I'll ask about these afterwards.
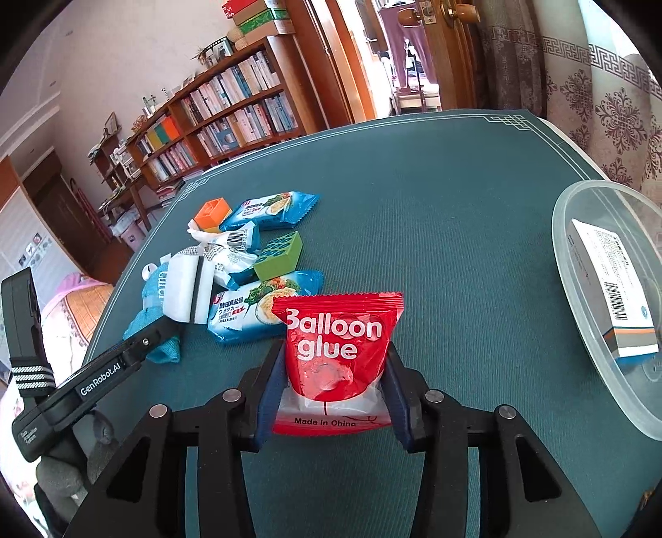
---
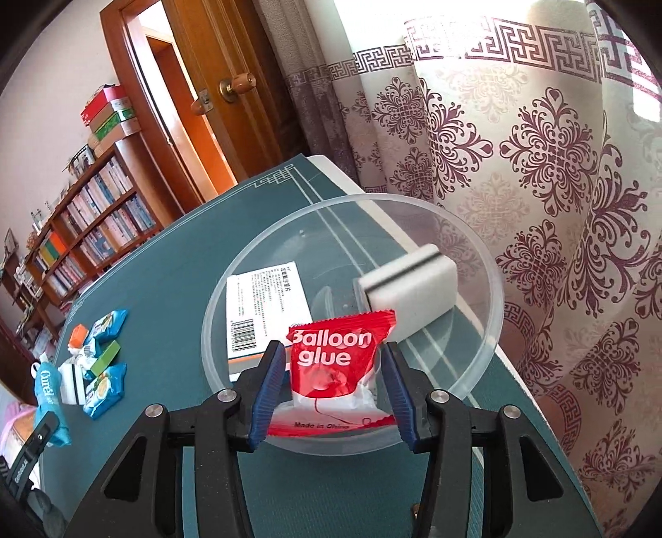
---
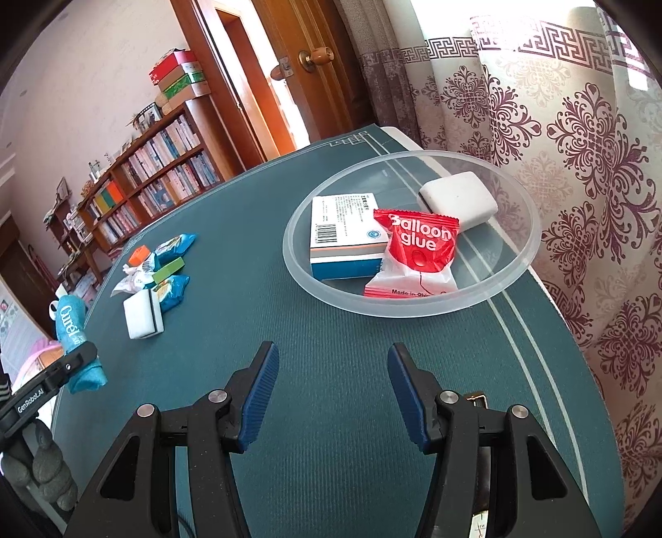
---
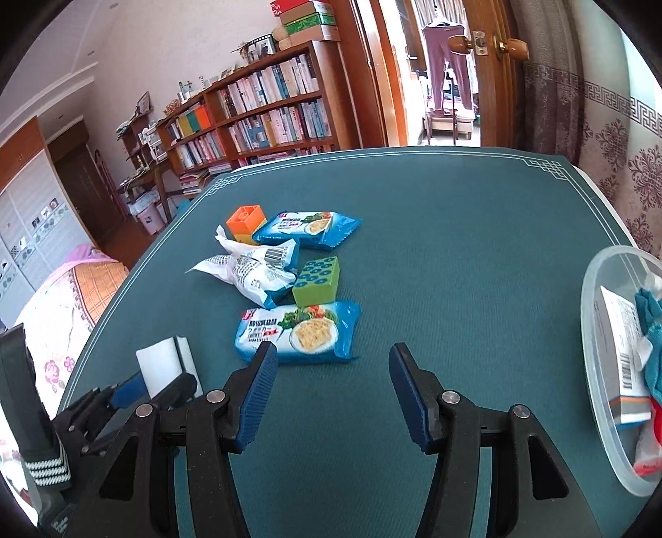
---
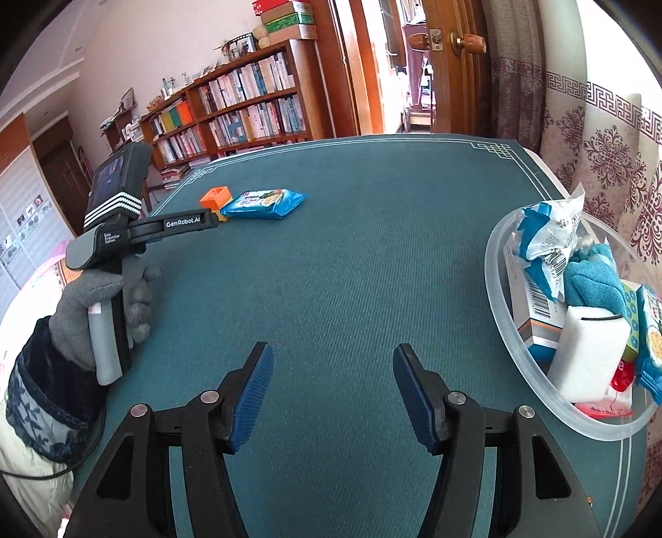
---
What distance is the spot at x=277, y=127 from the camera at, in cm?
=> 120.1 cm.
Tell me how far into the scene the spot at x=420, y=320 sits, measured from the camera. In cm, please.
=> 17.9 cm.
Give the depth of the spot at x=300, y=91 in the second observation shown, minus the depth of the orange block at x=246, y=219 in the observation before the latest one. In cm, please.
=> 37.7 cm.
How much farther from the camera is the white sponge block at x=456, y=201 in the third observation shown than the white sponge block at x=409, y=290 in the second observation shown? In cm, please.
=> 4.3 cm.
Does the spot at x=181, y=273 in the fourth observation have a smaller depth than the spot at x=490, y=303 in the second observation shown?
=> Nope.
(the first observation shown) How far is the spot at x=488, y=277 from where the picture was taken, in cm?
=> 15.4 cm.
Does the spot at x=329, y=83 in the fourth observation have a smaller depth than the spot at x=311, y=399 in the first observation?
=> Nope.
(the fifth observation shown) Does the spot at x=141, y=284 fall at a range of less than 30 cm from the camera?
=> Yep.
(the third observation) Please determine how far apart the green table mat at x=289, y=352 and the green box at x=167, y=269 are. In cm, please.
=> 22.0 cm.
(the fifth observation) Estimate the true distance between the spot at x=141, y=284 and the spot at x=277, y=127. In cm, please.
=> 131.7 cm.
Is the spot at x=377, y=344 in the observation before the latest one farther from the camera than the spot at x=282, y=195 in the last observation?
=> Nope.
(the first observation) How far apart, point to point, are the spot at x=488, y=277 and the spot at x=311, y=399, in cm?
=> 14.0 cm.
